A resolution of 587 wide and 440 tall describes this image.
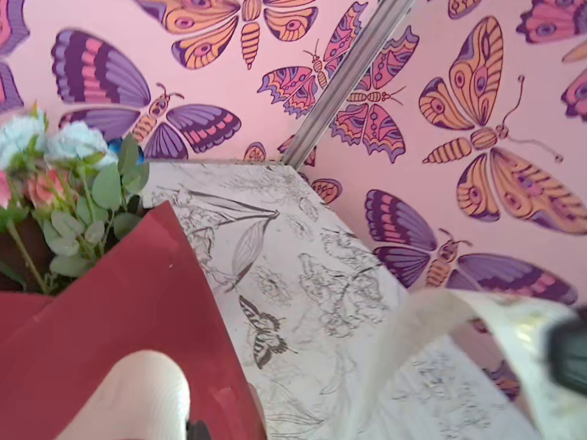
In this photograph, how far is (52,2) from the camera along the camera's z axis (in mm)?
381

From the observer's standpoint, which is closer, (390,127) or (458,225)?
(458,225)

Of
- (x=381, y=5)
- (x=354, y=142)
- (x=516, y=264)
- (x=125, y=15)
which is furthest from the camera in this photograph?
(x=354, y=142)

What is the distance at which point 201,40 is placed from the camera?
55.9 centimetres

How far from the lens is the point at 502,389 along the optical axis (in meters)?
0.758

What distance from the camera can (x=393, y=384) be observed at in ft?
1.833

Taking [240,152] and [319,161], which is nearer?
[240,152]

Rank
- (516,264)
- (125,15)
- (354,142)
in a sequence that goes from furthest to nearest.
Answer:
(354,142) → (516,264) → (125,15)

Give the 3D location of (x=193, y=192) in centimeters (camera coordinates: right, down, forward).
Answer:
(-15.6, -4.0, 59.9)

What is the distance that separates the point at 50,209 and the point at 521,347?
15.68 inches

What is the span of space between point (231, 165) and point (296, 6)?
0.862 feet

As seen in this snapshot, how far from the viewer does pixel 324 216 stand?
79.4cm

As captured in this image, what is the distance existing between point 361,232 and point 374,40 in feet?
1.125

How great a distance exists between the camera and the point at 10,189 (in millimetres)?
335

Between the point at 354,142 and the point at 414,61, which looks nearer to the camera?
the point at 414,61

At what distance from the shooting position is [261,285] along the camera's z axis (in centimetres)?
53.9

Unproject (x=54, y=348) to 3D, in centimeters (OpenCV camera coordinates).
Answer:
(-18.2, 9.4, 27.3)

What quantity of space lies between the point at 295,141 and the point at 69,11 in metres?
0.560

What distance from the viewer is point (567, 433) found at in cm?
14.4

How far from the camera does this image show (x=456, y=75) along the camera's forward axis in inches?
29.89

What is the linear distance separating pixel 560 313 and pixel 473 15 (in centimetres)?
70.7

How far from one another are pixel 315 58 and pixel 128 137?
16.77 inches

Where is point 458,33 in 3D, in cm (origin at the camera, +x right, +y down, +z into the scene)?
(25.5, -28.8, 75.3)
